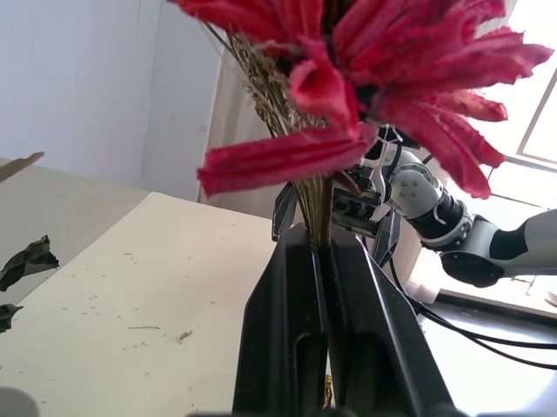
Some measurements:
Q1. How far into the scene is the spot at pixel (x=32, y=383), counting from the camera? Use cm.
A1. ~27.7 centimeters

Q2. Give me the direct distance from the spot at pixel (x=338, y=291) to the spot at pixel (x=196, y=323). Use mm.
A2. ~354 millimeters

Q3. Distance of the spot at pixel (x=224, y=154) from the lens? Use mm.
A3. ~64 millimeters

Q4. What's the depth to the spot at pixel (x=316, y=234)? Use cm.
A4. ~7.8 centimeters

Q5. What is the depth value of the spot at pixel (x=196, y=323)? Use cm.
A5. ~38.7 centimeters

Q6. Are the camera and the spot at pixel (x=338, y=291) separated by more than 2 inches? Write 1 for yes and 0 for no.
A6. 1

